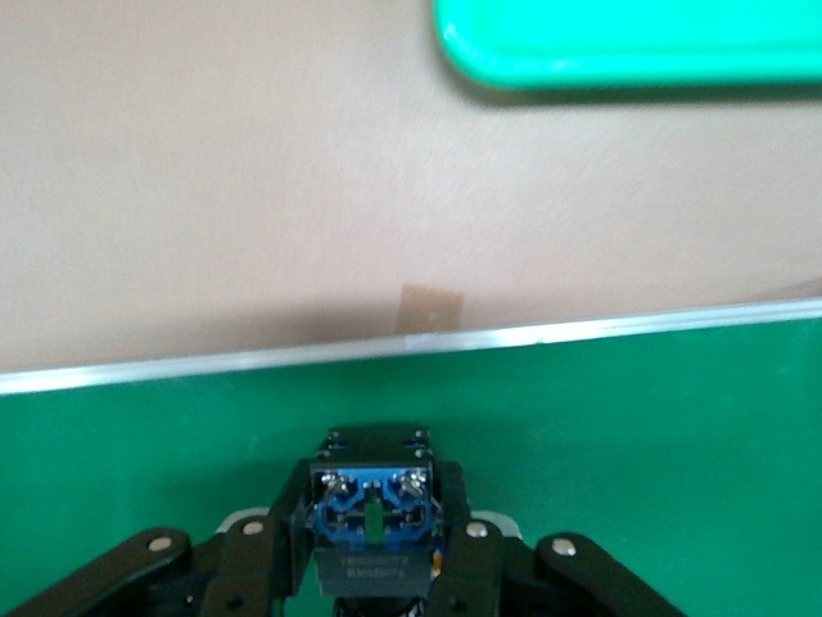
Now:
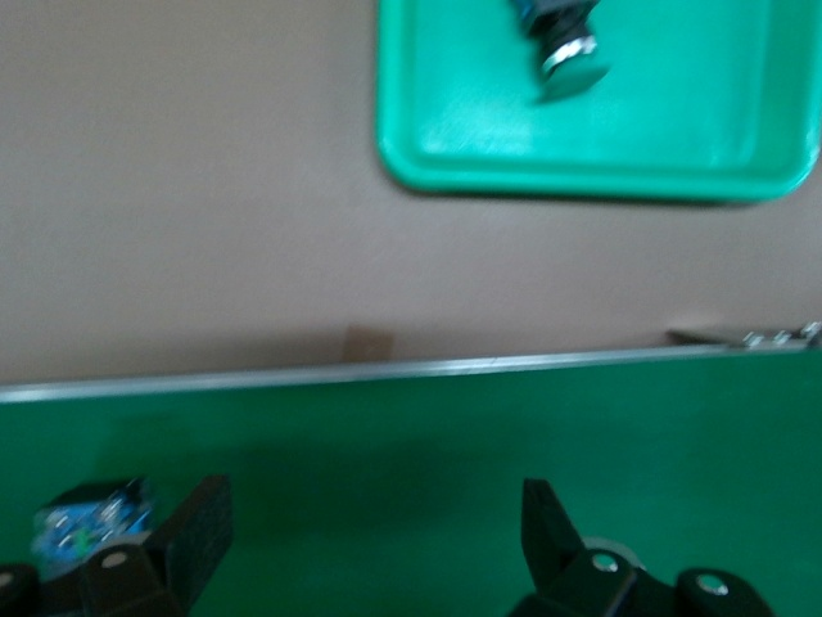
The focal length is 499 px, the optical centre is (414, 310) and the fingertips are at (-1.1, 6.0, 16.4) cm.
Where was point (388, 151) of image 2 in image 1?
[454, 38]
